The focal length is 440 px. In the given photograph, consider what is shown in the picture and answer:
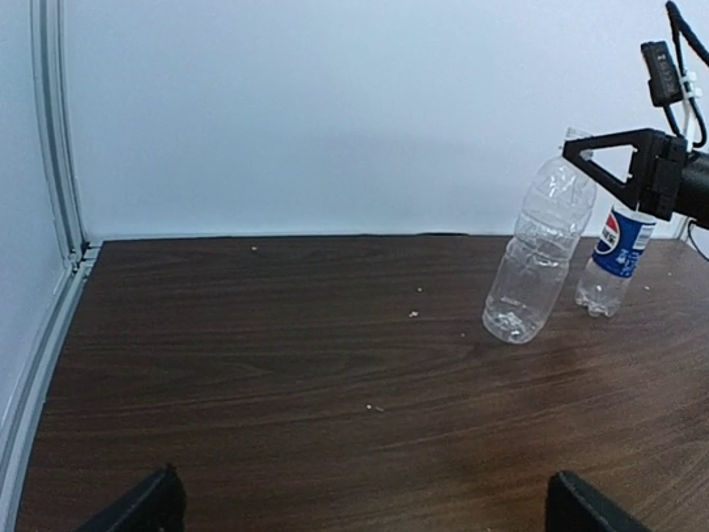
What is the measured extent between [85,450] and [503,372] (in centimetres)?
37.1

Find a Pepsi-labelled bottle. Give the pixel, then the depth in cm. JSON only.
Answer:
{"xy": [616, 253], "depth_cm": 45.4}

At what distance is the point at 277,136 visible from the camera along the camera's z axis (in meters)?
0.534

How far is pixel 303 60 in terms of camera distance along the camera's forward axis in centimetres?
48.9

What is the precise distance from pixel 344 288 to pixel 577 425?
28.2 centimetres

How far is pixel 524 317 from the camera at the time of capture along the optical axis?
1.337ft

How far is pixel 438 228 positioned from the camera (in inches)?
26.36

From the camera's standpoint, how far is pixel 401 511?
0.270 metres

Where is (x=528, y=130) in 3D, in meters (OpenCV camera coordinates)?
(0.262, -0.205, 0.610)

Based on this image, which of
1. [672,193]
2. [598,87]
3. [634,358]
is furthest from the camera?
[598,87]

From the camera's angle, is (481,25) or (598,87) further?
(598,87)

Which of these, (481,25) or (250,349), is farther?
(481,25)

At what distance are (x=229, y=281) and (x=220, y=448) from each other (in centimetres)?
21.6

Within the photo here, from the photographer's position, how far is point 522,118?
1.951 feet

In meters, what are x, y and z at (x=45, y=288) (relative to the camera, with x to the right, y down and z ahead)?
(-0.364, 0.026, 0.432)

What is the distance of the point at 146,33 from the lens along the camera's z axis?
0.423 meters

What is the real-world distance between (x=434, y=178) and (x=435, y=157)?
0.032 m

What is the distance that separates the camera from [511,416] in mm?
354
